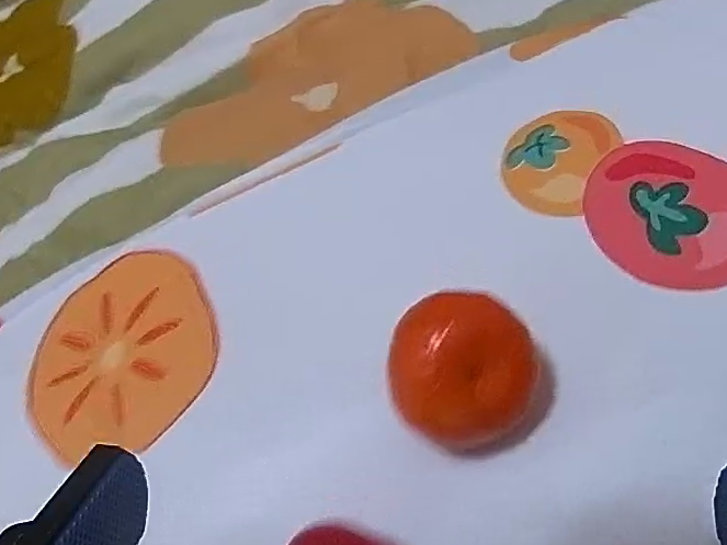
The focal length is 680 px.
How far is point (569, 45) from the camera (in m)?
0.267
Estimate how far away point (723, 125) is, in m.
0.223
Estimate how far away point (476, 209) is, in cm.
22.2
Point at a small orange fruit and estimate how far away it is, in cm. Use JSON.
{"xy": [461, 367], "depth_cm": 15.6}
